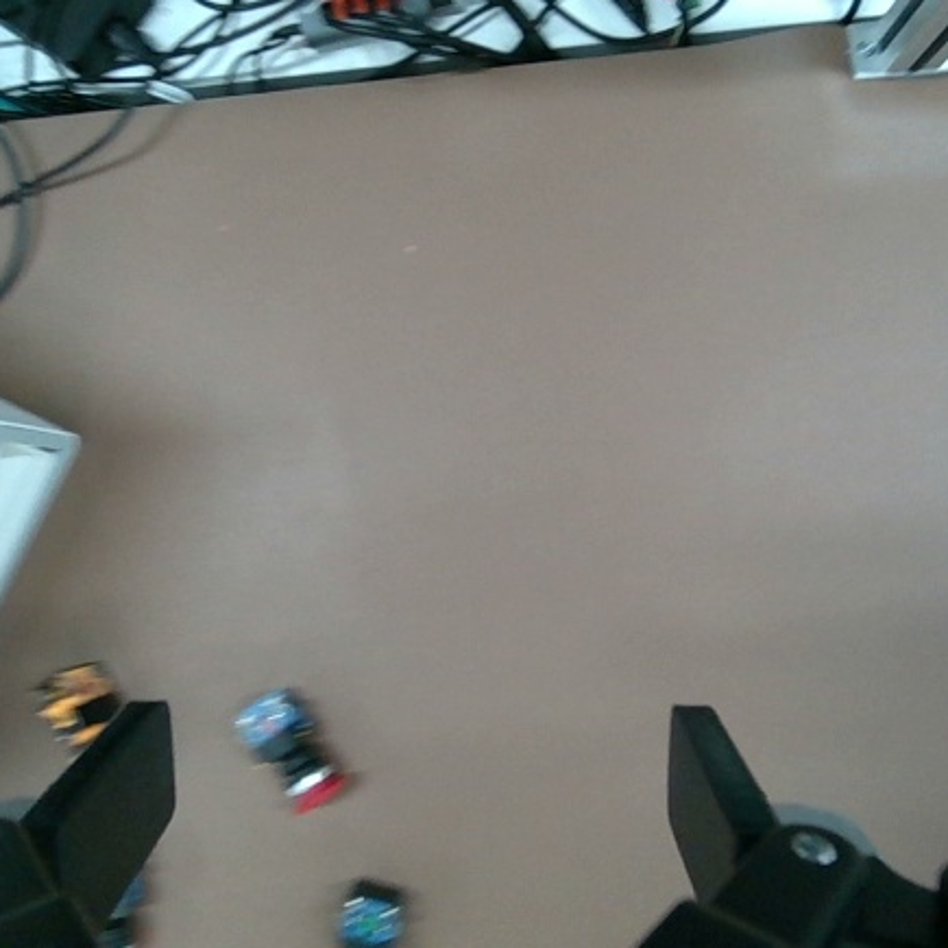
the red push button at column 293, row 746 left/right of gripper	Left
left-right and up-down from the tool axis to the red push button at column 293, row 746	4 inches to the left / 7 inches down
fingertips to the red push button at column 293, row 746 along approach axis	15 inches
